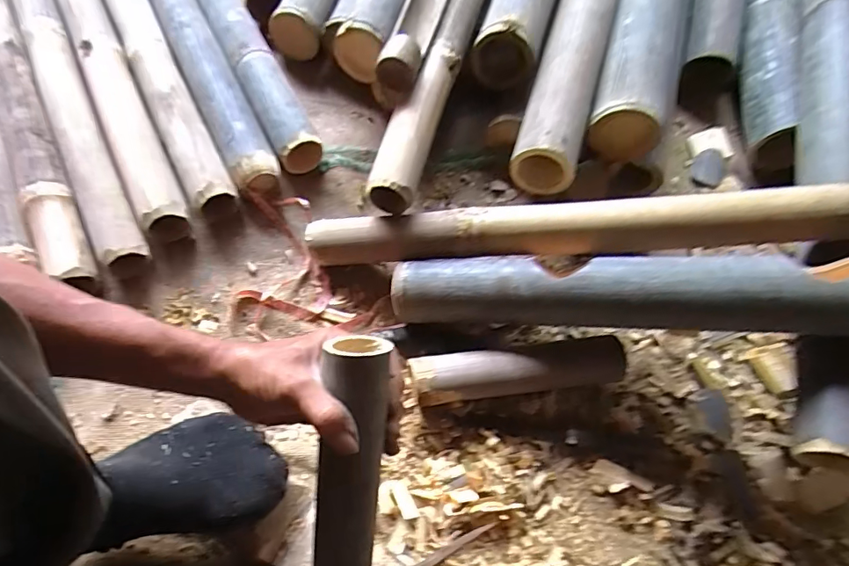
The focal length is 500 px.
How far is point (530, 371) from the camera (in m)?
0.54
